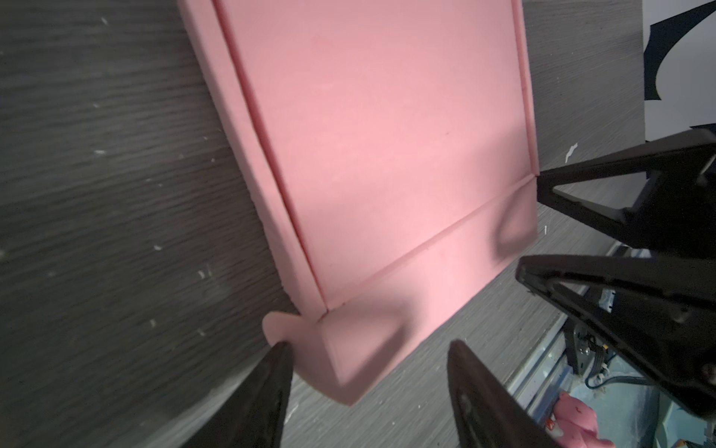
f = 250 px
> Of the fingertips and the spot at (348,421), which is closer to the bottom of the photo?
the spot at (348,421)
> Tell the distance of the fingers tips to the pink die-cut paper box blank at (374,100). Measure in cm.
8.8
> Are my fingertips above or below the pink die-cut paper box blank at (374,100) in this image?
below
